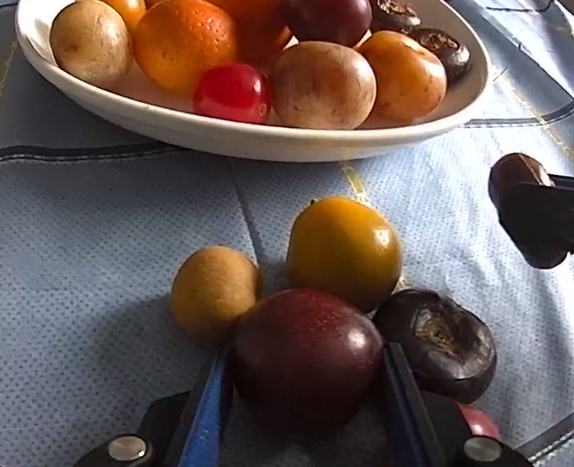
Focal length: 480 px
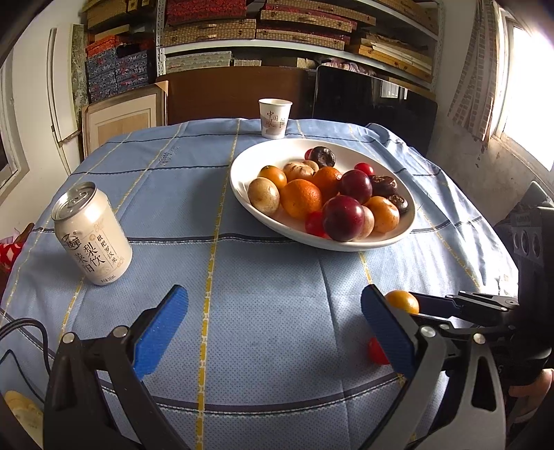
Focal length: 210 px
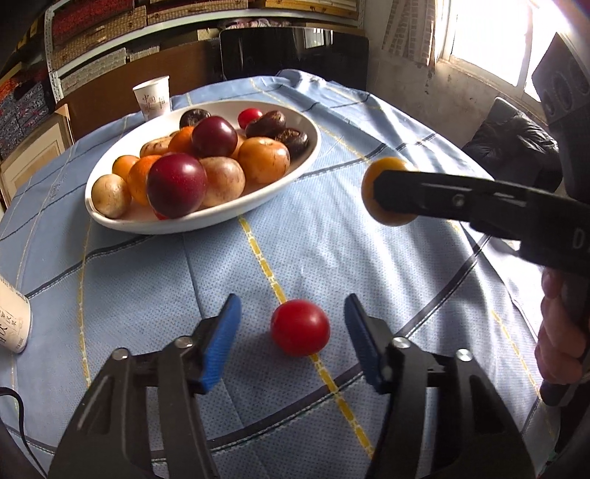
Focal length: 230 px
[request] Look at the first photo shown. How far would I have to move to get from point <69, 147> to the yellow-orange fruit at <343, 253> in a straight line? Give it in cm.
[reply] My estimate is 12.4 centimetres.
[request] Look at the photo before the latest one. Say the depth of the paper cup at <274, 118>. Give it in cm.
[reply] That's 40.7 centimetres.
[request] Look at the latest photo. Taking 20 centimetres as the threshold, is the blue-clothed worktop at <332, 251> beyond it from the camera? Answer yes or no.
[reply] No.
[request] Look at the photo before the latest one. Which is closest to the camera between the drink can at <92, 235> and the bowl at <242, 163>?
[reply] The drink can is nearer the lens.
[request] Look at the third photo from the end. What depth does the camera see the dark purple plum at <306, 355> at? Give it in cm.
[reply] About 10.8 centimetres from the camera.
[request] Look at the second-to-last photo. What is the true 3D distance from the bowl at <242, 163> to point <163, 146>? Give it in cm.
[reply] Best guess: 24.9 centimetres.
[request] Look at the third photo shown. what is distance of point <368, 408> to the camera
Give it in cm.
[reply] Its depth is about 9.5 centimetres.
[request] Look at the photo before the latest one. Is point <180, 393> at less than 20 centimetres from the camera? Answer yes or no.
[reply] Yes.
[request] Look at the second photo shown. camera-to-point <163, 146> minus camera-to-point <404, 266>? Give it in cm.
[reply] by 18.8 centimetres
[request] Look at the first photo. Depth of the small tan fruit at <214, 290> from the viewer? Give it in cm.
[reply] 13.1 centimetres, roughly.
